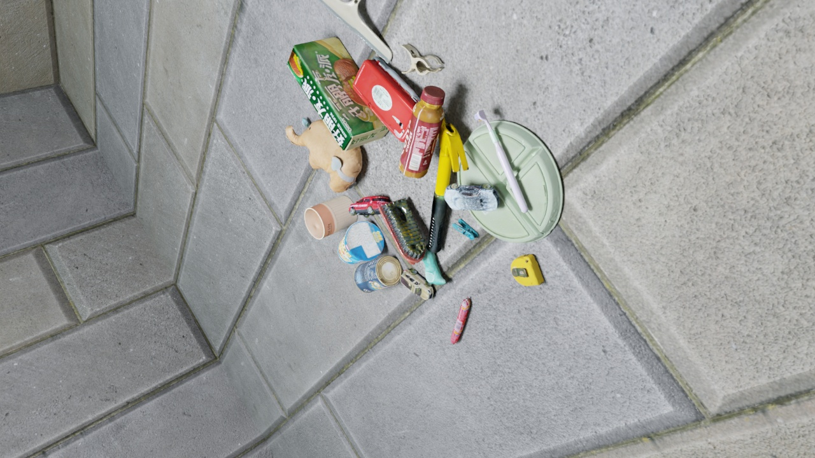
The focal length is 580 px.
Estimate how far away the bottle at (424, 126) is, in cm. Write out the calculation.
Opposite edges: (436, 86), (409, 177)
Real span ≈ 17.2 cm
Apparent span = sqrt((436 - 409)^2 + (177 - 86)^2) = 95 px
Depth = focal length * real span / apparent span = 580 * 17.2 / 95 = 105.0 cm
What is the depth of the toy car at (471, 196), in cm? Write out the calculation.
Opposite edges: (444, 196), (497, 199)
Real span ≈ 9.7 cm
Apparent span = sqrt((497 - 444)^2 + (199 - 196)^2) = 53 px
Depth = focal length * real span / apparent span = 580 * 9.7 / 53 = 106.2 cm
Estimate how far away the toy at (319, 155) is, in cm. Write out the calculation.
Opposite edges: (288, 126), (346, 190)
Real span ≈ 20.2 cm
Apparent span = sqrt((346 - 288)^2 + (190 - 126)^2) = 86 px
Depth = focal length * real span / apparent span = 580 * 20.2 / 86 = 136.2 cm
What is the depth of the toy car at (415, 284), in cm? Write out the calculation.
Opposite edges: (403, 271), (432, 297)
Real span ≈ 9.0 cm
Apparent span = sqrt((432 - 403)^2 + (297 - 271)^2) = 39 px
Depth = focal length * real span / apparent span = 580 * 9.0 / 39 = 133.8 cm
